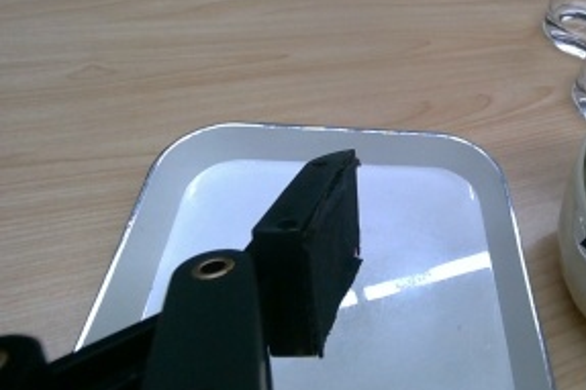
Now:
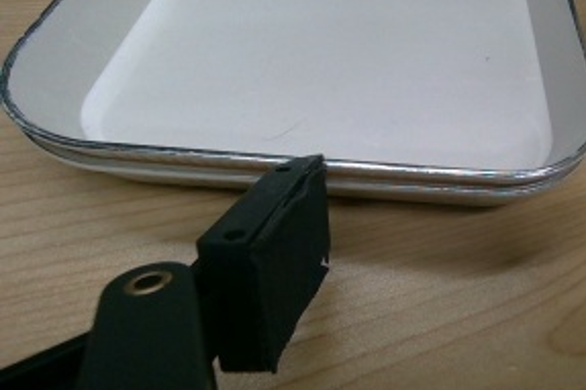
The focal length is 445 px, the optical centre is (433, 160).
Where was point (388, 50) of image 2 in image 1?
[372, 322]
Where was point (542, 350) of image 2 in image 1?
out of view
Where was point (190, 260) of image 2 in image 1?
on the gripper
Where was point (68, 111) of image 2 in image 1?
out of view
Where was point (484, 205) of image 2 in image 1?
out of view
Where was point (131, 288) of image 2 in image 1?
on the gripper
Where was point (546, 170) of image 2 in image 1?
out of view
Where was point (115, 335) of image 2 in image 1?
on the gripper
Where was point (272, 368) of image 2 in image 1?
on the gripper
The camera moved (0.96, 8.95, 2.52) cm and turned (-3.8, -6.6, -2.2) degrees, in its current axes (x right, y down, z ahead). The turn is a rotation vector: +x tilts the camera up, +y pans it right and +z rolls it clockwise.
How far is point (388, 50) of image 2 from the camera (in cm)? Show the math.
In image 1: (372, 322)
Lens distortion: small
With the camera's turn undone = (372, 322) rotated by (3.8, 6.6, 2.2) degrees = (419, 287)
Shift in y = 287 - 50 = 237 px
Pixels from centre = 287 - 160 = 127 px
Depth = (focal length × move down - pixels from centre × move ahead) / shift = (445 × 8.95 - 127 × 2.52) / 237 = (3982.75 - 320.04) / 237 = 3662.71 / 237 = 15.5 cm
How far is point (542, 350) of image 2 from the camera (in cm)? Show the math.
In image 1: out of view, so can't triangulate
Depth ≈ 10.7 cm
